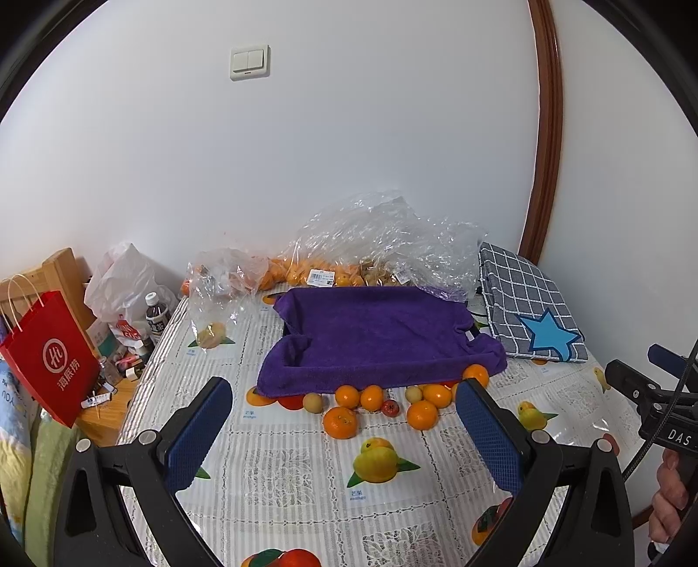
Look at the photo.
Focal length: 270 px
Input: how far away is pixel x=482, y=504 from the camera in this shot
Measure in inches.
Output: 8.4 inches
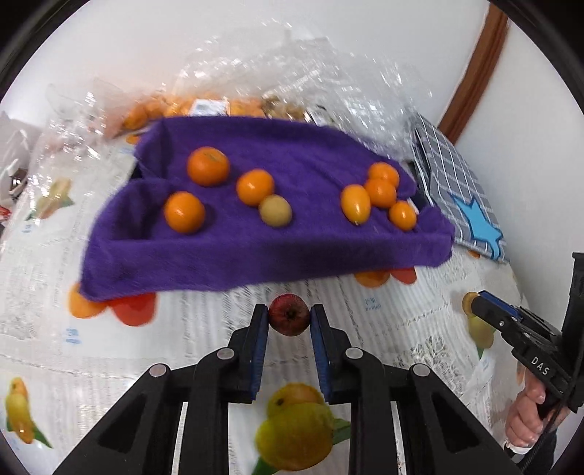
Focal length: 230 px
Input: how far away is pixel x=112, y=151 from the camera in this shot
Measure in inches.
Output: 8.4 inches
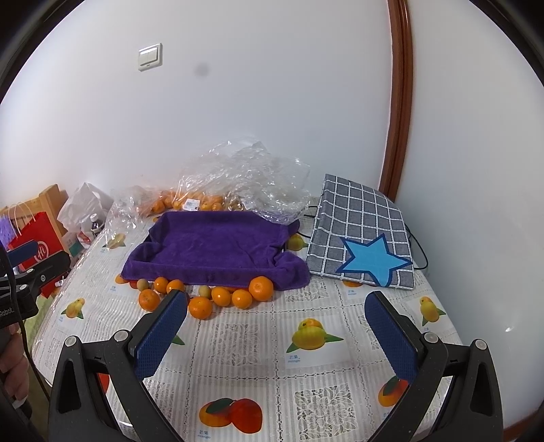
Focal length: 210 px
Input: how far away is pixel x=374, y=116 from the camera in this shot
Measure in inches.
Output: 22.0 inches
